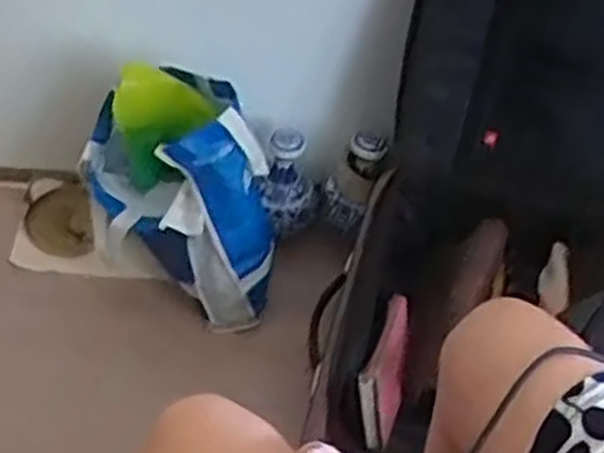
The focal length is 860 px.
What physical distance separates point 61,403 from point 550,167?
75.1cm

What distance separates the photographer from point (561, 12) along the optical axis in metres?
1.142

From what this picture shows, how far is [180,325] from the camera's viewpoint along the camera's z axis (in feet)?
3.912

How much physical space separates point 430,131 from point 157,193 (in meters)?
0.425

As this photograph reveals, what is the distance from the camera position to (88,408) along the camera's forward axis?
1.136 meters

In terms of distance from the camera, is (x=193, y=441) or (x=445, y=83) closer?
(x=193, y=441)

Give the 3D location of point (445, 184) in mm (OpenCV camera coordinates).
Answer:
(192, -55, 1196)

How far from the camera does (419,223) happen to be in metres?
1.176

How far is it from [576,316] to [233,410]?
64.7 centimetres

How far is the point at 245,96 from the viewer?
1.408 m

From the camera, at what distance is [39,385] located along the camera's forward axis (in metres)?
1.120

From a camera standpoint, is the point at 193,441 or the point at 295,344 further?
the point at 295,344

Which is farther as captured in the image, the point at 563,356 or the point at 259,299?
the point at 259,299

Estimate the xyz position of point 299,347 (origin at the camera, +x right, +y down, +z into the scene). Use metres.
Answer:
(-0.005, 0.171, 1.212)

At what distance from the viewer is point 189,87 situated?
43.42 inches

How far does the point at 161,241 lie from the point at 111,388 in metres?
0.214

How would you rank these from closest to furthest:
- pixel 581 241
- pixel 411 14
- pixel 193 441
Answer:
pixel 193 441 < pixel 411 14 < pixel 581 241

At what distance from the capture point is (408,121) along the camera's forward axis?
51.55 inches

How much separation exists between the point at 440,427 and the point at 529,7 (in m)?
0.606

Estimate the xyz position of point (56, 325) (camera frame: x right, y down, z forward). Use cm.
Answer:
(-33.3, 13.4, 113.9)

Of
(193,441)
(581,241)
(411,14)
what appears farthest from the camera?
(581,241)

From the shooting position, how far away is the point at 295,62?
1.287 m

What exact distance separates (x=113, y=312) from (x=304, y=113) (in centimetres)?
47.4
